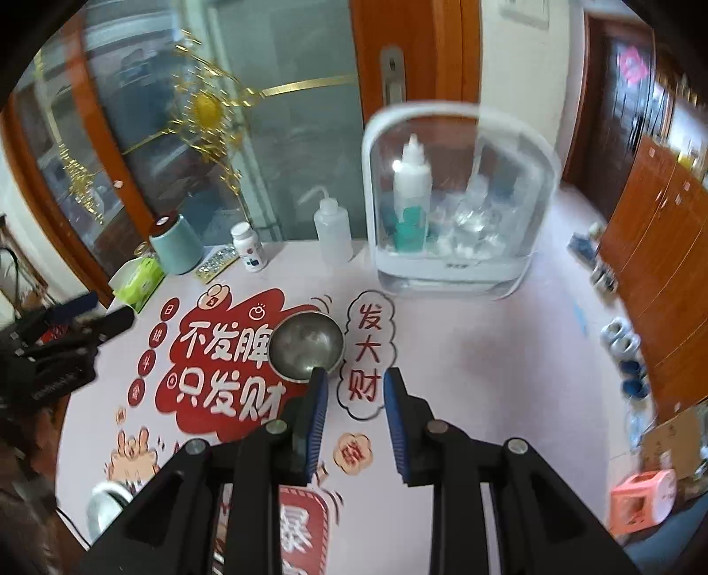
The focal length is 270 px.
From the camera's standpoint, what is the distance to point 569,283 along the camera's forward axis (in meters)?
0.44

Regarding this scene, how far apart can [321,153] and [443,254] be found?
300mm

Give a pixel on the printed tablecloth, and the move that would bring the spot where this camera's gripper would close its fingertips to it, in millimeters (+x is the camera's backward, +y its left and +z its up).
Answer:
[465,345], offset (-263, -169, -27)

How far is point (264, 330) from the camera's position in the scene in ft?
1.47

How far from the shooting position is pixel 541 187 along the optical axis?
25.4 centimetres

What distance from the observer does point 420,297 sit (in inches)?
17.83

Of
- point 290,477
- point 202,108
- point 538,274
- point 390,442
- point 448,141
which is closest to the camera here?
point 290,477

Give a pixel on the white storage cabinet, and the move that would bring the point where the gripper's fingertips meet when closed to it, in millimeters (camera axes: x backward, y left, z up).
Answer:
(455, 199), offset (-202, -136, 180)

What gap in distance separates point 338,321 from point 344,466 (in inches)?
9.01

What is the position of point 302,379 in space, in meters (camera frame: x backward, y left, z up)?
(-0.338, 0.068, -0.097)

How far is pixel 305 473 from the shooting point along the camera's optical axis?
0.219 feet

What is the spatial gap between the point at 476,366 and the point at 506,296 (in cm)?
15.6

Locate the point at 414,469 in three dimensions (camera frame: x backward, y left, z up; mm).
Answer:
(-66, -17, -47)

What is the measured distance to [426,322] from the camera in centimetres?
42.6

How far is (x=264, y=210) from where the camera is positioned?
1.868ft

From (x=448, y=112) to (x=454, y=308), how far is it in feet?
1.00

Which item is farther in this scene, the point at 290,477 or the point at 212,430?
the point at 212,430

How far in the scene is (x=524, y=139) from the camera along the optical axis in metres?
0.24

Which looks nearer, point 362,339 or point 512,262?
point 512,262
